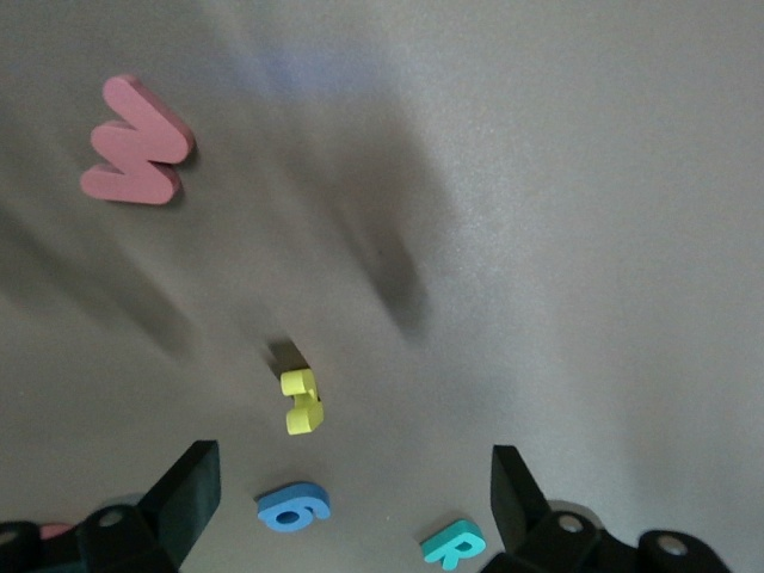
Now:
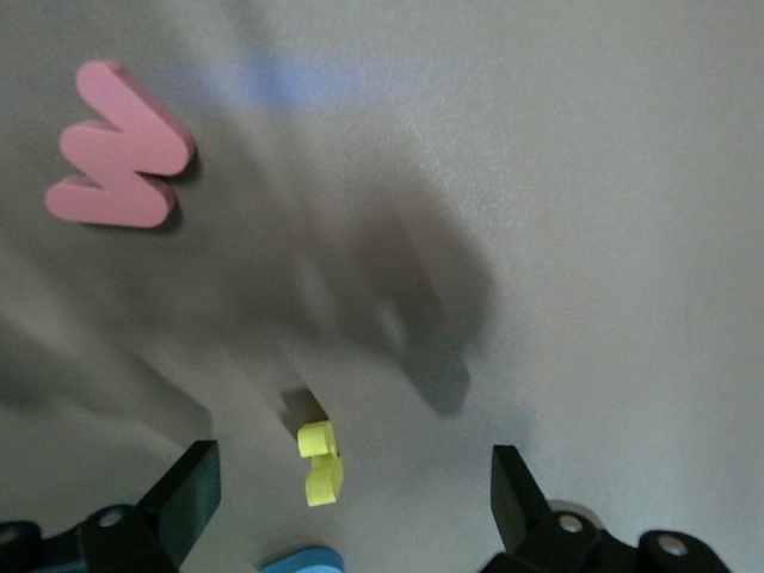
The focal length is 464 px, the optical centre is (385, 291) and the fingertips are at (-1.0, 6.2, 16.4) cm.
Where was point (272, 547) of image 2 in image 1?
[264, 477]
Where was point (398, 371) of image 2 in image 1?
[373, 327]
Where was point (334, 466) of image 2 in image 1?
[313, 405]
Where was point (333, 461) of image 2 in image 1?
[312, 401]
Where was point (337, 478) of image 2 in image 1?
[316, 416]
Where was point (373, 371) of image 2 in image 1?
[349, 327]
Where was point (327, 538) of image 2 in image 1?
[312, 472]
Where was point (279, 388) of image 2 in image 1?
[267, 340]
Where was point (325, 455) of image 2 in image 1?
[304, 394]
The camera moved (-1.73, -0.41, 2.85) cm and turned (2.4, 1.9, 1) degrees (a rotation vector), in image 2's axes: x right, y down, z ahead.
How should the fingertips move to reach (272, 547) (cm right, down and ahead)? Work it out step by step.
In image 1: (264, 477)
Lens distortion: small
Without the rotation = (264, 477) rotated by (-2.4, -1.9, -1) degrees = (249, 504)
Parallax in y = 504 - 547 = -43 px
Pixels from centre = 504 - 291 = 213 px
Depth = (focal length * move down - pixels from centre * move ahead) / parallax = (464 * (-0.41) - 213 * 2.85) / (-43) = (-190.24 - 607.05) / (-43) = -797.29 / (-43) = 18.5 cm
Right of the camera = (x - centre x) * depth / focal length = (272 - 385) * 18.5 / 464 = -4.5 cm
Down from the camera = (y - centre y) * depth / focal length = (547 - 291) * 18.5 / 464 = 10.2 cm
Offset = (right, down, depth) - fingertips = (-4.5, 10.2, 18.5) - (-1.0, 6.2, 16.4) = (-3.5, 4.0, 2.1) cm
Is that point where the fingertips would close? no
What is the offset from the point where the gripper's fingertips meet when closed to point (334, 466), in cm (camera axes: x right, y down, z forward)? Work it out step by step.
In image 1: (313, 405)
Lens distortion: small
Without the rotation = (313, 405) rotated by (-2.4, -1.9, -1) degrees = (298, 428)
Parallax in y = 428 - 466 = -38 px
Pixels from centre = 428 - 291 = 137 px
Depth = (focal length * move down - pixels from centre * move ahead) / parallax = (464 * (-0.41) - 137 * 2.85) / (-38) = (-190.24 - 390.45) / (-38) = -580.69 / (-38) = 15.3 cm
Right of the camera = (x - centre x) * depth / focal length = (334 - 385) * 15.3 / 464 = -1.7 cm
Down from the camera = (y - centre y) * depth / focal length = (466 - 291) * 15.3 / 464 = 5.8 cm
Offset = (right, down, depth) - fingertips = (-1.7, 5.8, 15.3) - (-1.0, 6.2, 16.4) = (-0.7, -0.4, -1.1) cm
Is that point where the fingertips would close? yes
